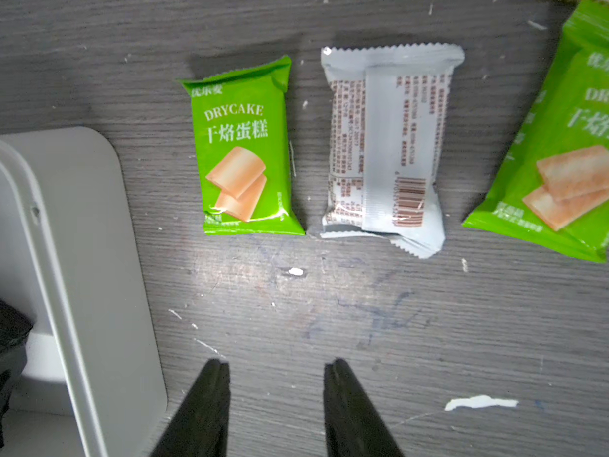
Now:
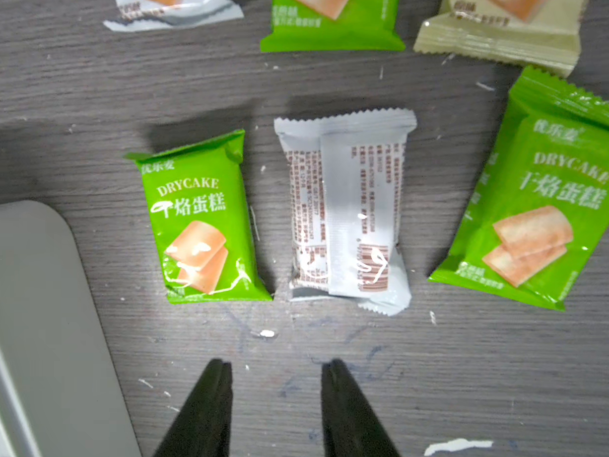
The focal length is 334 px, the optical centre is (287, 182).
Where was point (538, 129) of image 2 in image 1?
[592, 63]
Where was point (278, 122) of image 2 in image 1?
[325, 52]
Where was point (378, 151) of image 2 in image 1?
[423, 81]
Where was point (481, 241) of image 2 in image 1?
[522, 180]
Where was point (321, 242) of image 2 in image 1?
[358, 174]
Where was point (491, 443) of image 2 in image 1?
[515, 403]
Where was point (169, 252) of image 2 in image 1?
[210, 178]
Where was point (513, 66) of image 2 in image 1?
[569, 3]
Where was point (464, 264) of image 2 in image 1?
[502, 204]
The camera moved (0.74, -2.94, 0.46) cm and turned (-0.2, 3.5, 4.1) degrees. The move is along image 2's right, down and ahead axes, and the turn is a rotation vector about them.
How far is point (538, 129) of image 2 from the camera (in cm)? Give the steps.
Match in image 1: (592, 63)
Lens distortion: small, but non-square pixels can throw off triangulation
Depth ≈ 12.0 cm
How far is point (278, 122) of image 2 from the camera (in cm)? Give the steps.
Match in image 1: (325, 52)
Lens distortion: small, but non-square pixels can throw off triangulation
Depth ≈ 13.5 cm
